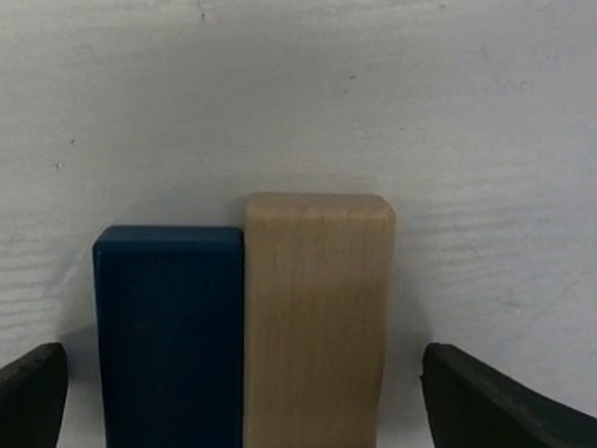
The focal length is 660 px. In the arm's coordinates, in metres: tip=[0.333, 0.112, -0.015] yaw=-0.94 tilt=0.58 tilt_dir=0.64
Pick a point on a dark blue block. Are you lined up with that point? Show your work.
Dark blue block: at (166, 281)
Where the gripper would land: (249, 345)
Error right in the picture ≈ -0.016 m
Error up in the picture ≈ 0.019 m
Picture right, in the arm's axes = (cos(yaw), sin(yaw)) = (cos(-0.94), sin(-0.94)) = (0.590, -0.808)
Picture up, in the arm's axes = (-sin(yaw), cos(yaw)) = (0.808, 0.590)
Move = error right · picture right + error up · picture up = -0.016 · (0.590, -0.808) + 0.019 · (0.808, 0.590) = (0.006, 0.024) m
Target = tip + move = (0.333, 0.112) + (0.006, 0.024) = (0.339, 0.136) m
Distance to move = √(0.006² + 0.024²) = 0.025 m
Lined up (within 0.02 m)? 0.025 ≥ 0.02, so no
